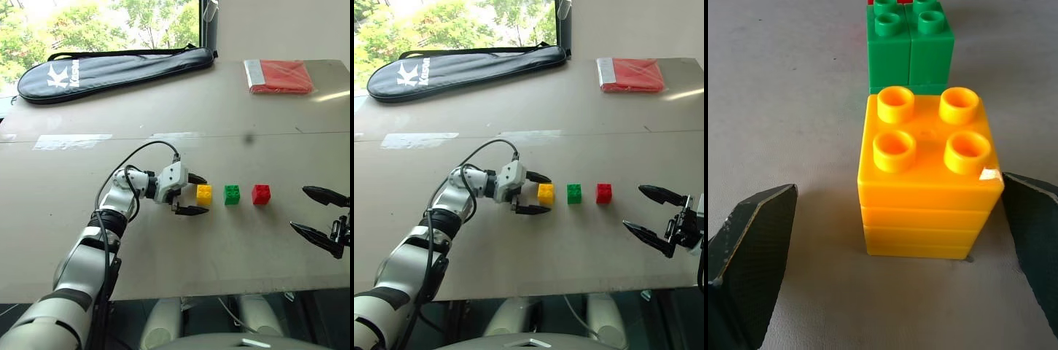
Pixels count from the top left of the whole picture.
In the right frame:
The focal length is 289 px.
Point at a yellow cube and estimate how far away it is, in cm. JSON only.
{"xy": [930, 173], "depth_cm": 6.7}
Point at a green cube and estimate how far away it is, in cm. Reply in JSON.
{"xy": [910, 43], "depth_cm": 10.7}
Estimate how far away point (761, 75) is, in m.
0.152
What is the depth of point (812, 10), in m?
0.194
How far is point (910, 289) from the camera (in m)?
0.086
